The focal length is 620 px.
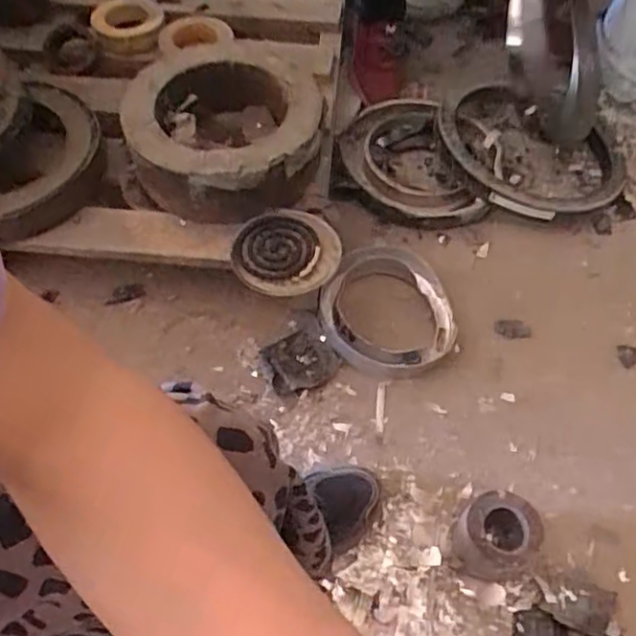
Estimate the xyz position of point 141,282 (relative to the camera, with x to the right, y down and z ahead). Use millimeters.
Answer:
(-264, -54, 934)

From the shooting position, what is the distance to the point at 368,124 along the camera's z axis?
3.660ft

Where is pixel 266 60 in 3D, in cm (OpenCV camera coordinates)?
(-7.2, -36.3, 88.1)

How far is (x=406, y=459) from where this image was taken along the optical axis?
2.690 ft

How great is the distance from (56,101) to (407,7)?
65.0 cm

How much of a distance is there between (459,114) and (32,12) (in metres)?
0.741

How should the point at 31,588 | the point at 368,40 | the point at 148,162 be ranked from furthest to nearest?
the point at 368,40 > the point at 148,162 > the point at 31,588

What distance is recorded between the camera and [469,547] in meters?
0.714

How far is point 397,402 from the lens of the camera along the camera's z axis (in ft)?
2.815

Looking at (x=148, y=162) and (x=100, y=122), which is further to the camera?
(x=100, y=122)

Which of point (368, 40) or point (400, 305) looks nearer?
point (400, 305)

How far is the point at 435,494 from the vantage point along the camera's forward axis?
2.609 ft

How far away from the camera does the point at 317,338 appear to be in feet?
2.956

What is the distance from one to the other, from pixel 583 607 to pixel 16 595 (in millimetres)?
652

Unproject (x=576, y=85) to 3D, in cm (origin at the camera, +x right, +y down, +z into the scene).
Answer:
(47.5, -42.7, 114.8)

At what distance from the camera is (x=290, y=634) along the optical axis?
0.752ft

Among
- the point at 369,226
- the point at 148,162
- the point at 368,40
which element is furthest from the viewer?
the point at 368,40

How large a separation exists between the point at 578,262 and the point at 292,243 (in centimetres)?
46.3

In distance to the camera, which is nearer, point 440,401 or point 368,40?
point 440,401

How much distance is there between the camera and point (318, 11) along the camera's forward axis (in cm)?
101.3

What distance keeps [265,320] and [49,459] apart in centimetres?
67.1

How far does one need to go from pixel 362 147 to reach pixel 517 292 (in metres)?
0.344

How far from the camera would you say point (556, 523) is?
0.789 metres
